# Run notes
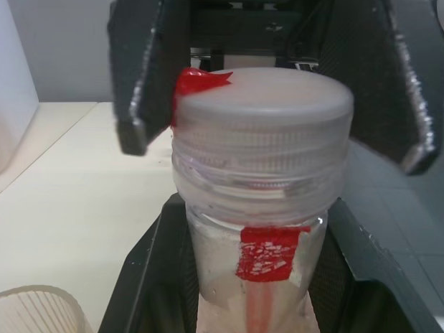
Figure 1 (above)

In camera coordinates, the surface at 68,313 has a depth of 0.14m.
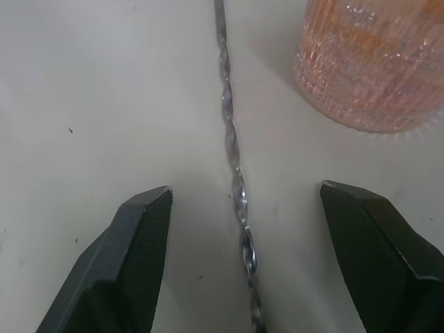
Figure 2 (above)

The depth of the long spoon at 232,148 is 0.11m.
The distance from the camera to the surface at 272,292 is 0.09m.
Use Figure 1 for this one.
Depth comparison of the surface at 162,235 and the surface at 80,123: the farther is the surface at 80,123.
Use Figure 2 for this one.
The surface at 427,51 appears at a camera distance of 0.08m.
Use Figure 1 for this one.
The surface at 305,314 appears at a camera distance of 0.07m.
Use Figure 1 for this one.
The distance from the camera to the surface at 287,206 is 0.05m.
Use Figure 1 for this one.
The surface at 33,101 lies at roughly 0.55m from the camera.
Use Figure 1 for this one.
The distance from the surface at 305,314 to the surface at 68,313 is 0.12m.
